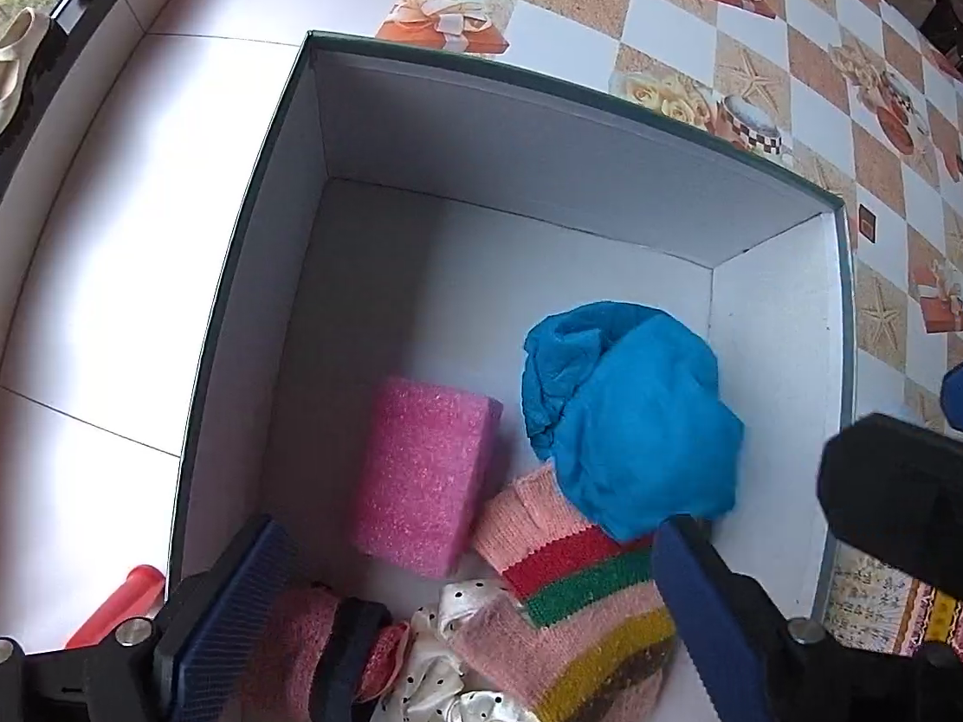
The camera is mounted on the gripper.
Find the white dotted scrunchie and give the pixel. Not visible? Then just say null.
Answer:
[461, 698]
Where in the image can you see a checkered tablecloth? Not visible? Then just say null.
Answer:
[742, 6]
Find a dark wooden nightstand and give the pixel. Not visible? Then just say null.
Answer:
null
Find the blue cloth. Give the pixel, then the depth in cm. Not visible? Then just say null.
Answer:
[634, 416], 17 cm
